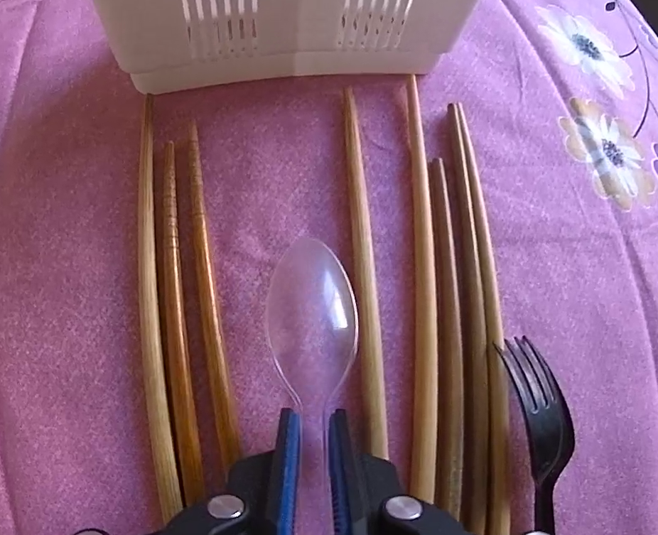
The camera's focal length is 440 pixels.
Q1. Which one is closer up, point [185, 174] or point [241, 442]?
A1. Closer: point [241, 442]

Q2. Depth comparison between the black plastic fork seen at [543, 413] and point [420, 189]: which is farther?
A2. Point [420, 189] lies farther out.

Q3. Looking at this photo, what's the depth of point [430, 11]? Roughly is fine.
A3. Somewhere near 5 in.

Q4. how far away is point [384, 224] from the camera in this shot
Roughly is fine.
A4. About 6 in.

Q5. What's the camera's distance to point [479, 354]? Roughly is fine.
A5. Looks like 6 in.

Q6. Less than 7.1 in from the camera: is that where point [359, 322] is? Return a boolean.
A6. true

